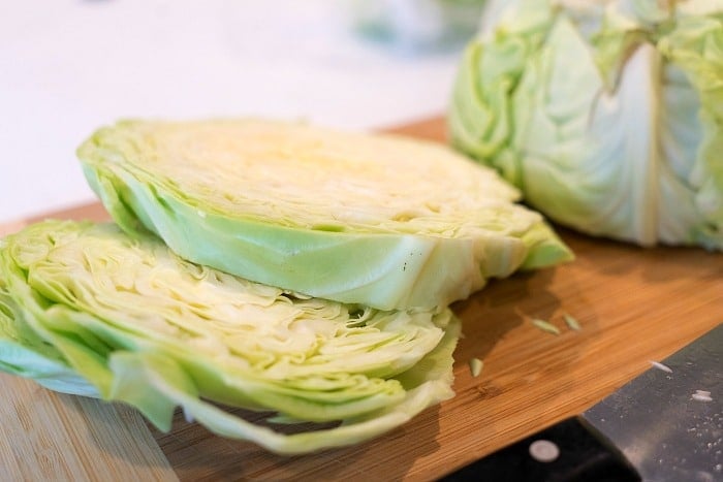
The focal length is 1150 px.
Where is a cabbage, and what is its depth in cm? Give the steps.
Position in the image: (318, 206)
Endpoints: (83, 165), (566, 252)
Span in pixels = sqrt((566 - 83)^2 + (252 - 165)^2) = 491 px
Physical span ≈ 17.0 cm
Distance = focal length * physical span / span in pixels = 1150 * 17.0 / 491 = 39.8 cm
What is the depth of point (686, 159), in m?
0.439
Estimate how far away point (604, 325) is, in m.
0.412
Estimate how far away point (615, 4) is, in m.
0.447
